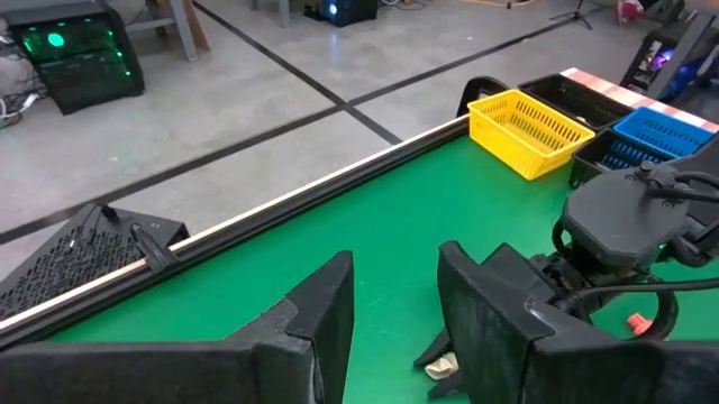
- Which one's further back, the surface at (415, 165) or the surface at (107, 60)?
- The surface at (107, 60).
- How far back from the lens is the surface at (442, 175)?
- 53.8 cm.
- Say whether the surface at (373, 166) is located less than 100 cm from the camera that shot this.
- Yes.
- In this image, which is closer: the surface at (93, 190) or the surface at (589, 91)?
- The surface at (589, 91).
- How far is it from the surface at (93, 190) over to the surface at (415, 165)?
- 196.8 cm.
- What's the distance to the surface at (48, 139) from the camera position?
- 216.4 cm.
